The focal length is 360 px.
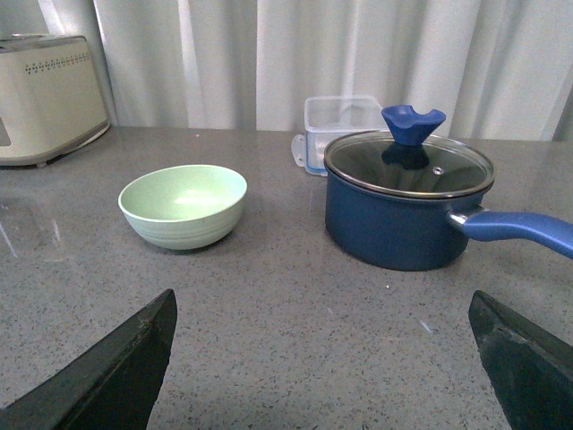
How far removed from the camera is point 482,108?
70.8cm

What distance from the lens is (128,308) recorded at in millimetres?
306

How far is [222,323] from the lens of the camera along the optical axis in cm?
29.0

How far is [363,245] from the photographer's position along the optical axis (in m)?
0.346

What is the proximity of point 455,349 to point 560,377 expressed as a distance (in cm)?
22.0

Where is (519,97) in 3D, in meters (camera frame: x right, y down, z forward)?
(0.441, -0.231, 0.668)

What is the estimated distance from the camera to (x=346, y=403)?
0.231m

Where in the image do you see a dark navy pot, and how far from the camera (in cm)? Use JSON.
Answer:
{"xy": [408, 202], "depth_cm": 30.1}

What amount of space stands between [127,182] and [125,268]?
0.726 ft

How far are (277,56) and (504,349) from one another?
26.65 inches

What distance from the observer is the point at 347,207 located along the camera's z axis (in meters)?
0.341

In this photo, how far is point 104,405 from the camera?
67 millimetres

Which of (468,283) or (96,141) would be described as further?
(96,141)

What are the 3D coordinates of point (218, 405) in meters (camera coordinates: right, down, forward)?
(-0.044, 0.121, 0.231)

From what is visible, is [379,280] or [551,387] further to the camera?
[379,280]

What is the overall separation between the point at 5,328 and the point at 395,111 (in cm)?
39.6

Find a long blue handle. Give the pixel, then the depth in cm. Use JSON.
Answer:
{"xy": [519, 229], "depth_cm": 25.6}

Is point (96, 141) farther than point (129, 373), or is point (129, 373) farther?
point (96, 141)

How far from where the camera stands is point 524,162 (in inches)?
23.63

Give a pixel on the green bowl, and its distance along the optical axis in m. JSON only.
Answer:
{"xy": [183, 206], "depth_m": 0.430}
